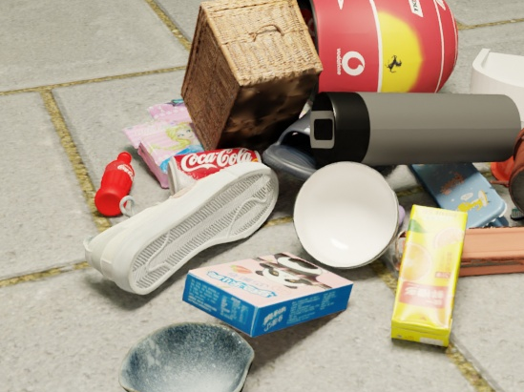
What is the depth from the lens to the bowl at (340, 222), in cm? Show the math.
Edge pixels: (293, 218), (400, 218)
Actual size across the view ≈ 11.6 cm
Apparent size = 400 − 293 = 107 px
Focal length ≈ 880 px
Distance = focal length × actual size ÷ apparent size = 880 × 11.6 ÷ 107 = 95.4 cm
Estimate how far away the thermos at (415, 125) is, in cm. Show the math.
Edge pixels: (310, 129), (520, 129)
Actual size across the view ≈ 24.1 cm
Apparent size = 520 − 310 = 210 px
Distance = focal length × actual size ÷ apparent size = 880 × 24.1 ÷ 210 = 101.0 cm
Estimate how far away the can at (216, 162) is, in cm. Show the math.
Edge pixels: (169, 188), (258, 154)
Actual size across the view ≈ 11.3 cm
Apparent size = √((258 − 169)² + (188 − 154)²) = 95 px
Distance = focal length × actual size ÷ apparent size = 880 × 11.3 ÷ 95 = 104.7 cm
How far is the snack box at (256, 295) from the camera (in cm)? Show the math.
Edge pixels: (197, 307), (347, 279)
Actual size across the view ≈ 14.6 cm
Apparent size = √((347 − 197)² + (307 − 279)²) = 153 px
Distance = focal length × actual size ÷ apparent size = 880 × 14.6 ÷ 153 = 84.0 cm
